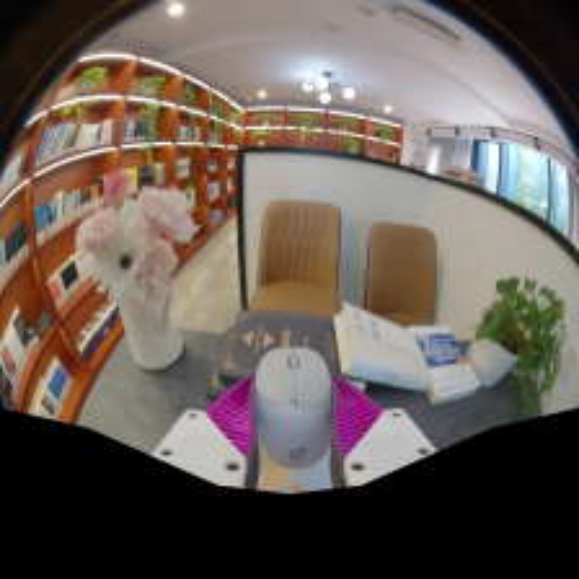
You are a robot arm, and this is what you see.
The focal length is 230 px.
camera range to pixel <189, 115> (inches): 69
shallower of pixel <143, 295> and pixel <233, 177>: pixel <143, 295>
pixel <422, 417> rearward offset from pixel <115, 252> (inches): 4
pixel <115, 252> to pixel <422, 417> straight line (inches): 22
estimated depth of pixel <208, 451> (inches): 3
